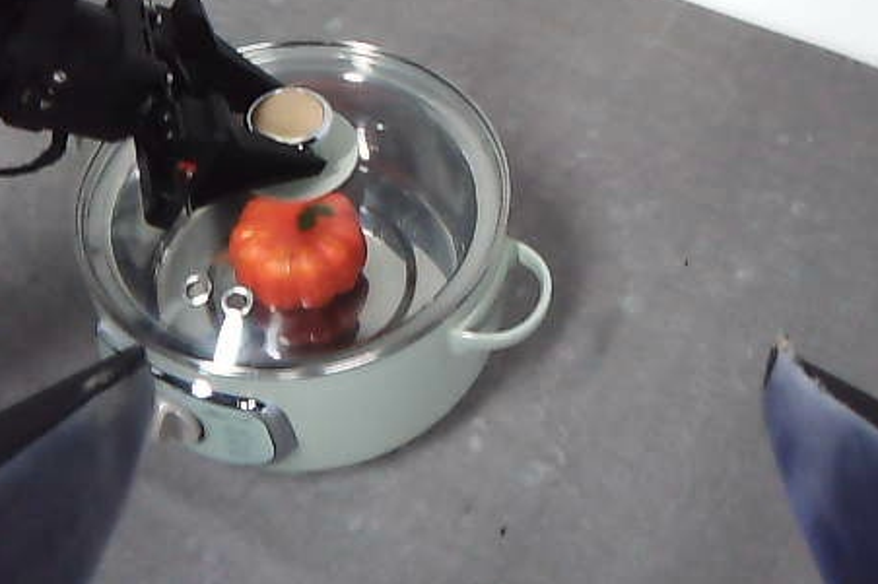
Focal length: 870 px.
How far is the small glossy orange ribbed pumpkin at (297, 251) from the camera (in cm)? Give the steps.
Real span: about 7.9 cm
Edge pixels: (230, 255), (365, 248)
Span in the image = sqrt((365 - 230)^2 + (255 - 248)^2) = 135 px
Distance = focal length * real span / span in the image = 870 * 7.9 / 135 = 50.9 cm
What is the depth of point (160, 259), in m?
0.545
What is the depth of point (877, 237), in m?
0.657
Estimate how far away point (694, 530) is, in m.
0.518
